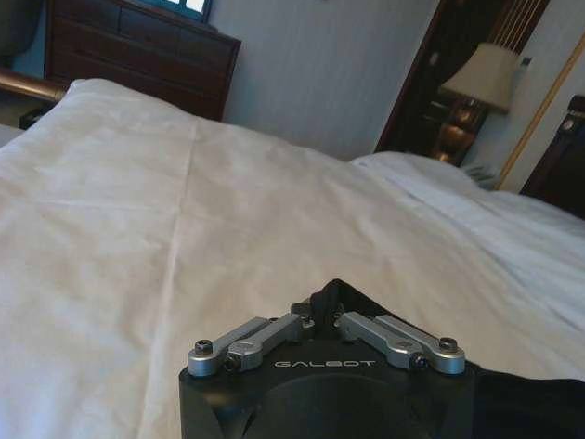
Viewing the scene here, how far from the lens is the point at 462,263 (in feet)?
2.60

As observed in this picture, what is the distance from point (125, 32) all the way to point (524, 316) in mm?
2600

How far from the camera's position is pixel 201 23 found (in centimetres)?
271.4

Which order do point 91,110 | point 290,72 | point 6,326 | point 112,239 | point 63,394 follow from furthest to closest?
point 290,72, point 91,110, point 112,239, point 6,326, point 63,394

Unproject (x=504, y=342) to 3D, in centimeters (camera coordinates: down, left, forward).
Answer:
(19.2, -33.3, 56.6)

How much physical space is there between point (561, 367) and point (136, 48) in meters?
2.66

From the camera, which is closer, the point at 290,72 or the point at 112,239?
the point at 112,239

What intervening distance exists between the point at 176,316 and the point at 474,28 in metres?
3.42

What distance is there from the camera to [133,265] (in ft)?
1.39

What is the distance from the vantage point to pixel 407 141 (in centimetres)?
343.1

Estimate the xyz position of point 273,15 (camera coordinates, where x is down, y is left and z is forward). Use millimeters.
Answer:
(-1607, 149, 2890)

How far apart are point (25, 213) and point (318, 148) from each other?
10.297 feet

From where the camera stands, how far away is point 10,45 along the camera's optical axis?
7.474ft

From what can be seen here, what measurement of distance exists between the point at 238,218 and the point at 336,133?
2.98 metres

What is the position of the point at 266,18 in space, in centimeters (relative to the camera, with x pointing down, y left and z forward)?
(-158.3, 20.0, 288.7)

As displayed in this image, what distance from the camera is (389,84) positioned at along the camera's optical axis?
3.35 meters

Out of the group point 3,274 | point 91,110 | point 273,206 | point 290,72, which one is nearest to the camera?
point 3,274

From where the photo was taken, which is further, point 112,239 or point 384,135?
point 384,135

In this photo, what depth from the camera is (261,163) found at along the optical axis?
951 millimetres

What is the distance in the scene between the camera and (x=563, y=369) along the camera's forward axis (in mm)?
558

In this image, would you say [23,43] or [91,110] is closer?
[91,110]

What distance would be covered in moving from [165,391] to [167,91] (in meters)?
2.56

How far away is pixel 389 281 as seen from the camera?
0.61m
